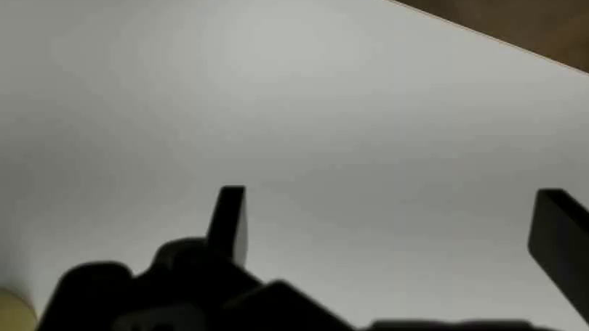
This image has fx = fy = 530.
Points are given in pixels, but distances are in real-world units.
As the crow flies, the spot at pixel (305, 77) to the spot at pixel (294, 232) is 0.151 metres.
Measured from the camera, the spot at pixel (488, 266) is 0.593 metres away.
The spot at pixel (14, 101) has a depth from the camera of 0.419 metres.
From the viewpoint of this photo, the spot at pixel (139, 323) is 0.110 metres away.
